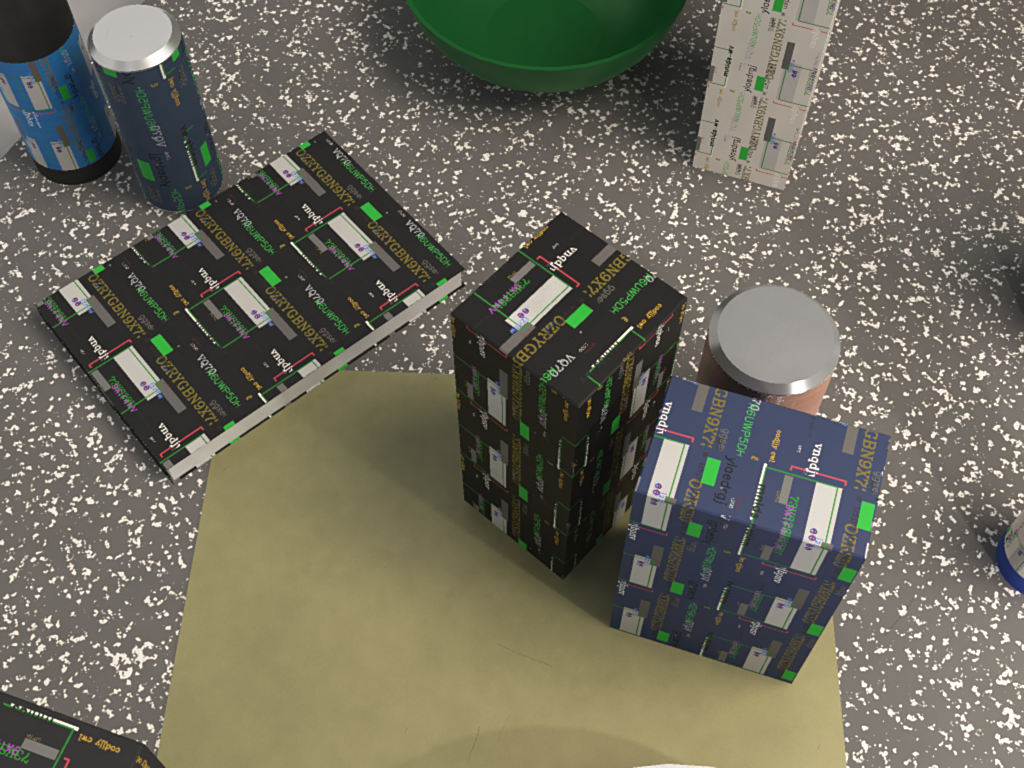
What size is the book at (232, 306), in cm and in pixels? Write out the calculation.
True span ≈ 21.6 cm
Edge pixels: (102, 395), (392, 198)
Span in pixels = sqrt((392 - 102)^2 + (395 - 198)^2) = 351 px
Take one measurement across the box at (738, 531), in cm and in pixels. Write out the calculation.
True span ≈ 9.8 cm
Edge pixels: (633, 502), (861, 565)
Span in pixels = sqrt((861 - 633)^2 + (565 - 502)^2) = 237 px
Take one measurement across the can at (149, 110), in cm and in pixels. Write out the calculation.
True span ≈ 5.1 cm
Edge pixels: (117, 123), (198, 92)
Span in pixels = sqrt((198 - 117)^2 + (123 - 92)^2) = 87 px
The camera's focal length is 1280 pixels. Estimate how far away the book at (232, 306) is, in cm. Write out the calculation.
Distance = focal length * true span / span in pixels = 1280 * 21.6 / 351 = 78.8 cm
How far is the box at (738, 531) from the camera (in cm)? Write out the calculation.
Distance = focal length * true span / span in pixels = 1280 * 9.8 / 237 = 52.9 cm
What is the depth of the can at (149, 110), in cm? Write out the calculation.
Distance = focal length * true span / span in pixels = 1280 * 5.1 / 87 = 75.0 cm
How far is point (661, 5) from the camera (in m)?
0.887
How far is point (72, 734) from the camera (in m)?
0.467
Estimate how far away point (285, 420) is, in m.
0.753
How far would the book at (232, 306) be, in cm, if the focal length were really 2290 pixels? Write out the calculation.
Distance = focal length * true span / span in pixels = 2290 * 21.6 / 351 = 140.9 cm
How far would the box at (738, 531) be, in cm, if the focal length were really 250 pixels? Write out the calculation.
Distance = focal length * true span / span in pixels = 250 * 9.8 / 237 = 10.3 cm
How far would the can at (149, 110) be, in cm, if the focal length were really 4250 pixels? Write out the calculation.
Distance = focal length * true span / span in pixels = 4250 * 5.1 / 87 = 249.1 cm
